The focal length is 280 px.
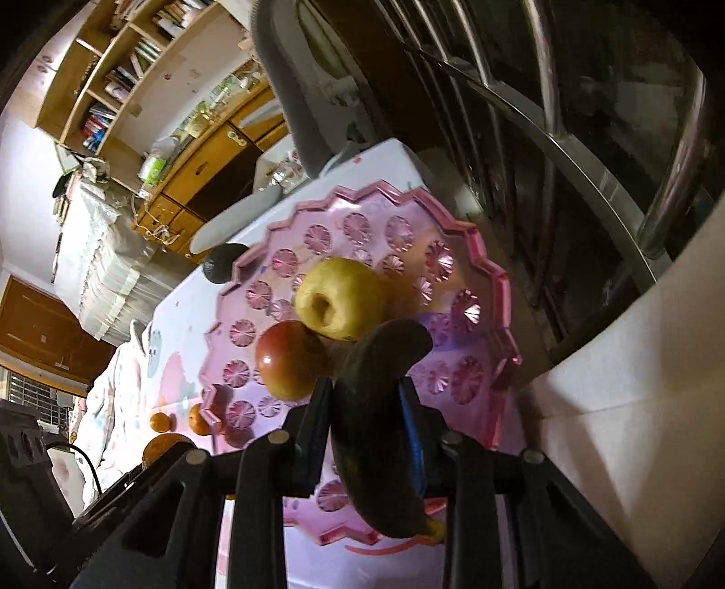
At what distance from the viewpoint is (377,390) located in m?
0.11

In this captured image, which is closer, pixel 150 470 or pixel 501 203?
pixel 150 470

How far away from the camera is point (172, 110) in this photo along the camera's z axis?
0.96 m

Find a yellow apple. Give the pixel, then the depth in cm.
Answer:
[340, 298], 19.5 cm

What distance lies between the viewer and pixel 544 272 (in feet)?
1.17

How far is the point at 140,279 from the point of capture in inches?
49.51

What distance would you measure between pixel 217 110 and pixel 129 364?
4.006 ft

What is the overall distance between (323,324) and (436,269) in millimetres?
95

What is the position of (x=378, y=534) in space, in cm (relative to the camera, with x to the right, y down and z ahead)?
(0.8, 12.6, 12.0)

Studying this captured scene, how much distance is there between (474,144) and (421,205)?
1.116 feet

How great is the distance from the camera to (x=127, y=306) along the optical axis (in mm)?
1397

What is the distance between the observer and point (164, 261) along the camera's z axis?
131.3 centimetres

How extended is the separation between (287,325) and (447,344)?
123mm

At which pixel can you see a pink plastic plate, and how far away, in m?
(493,290), 0.143 m

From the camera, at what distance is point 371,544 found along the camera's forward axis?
0.390ft

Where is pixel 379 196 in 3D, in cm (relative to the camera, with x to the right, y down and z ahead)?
(1.3, -9.2, 20.7)

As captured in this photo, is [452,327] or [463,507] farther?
[452,327]

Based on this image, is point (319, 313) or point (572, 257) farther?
point (572, 257)

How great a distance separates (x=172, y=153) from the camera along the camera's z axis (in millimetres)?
1074

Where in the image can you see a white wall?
(635,363)

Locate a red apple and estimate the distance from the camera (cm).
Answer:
(286,357), 20.7 cm
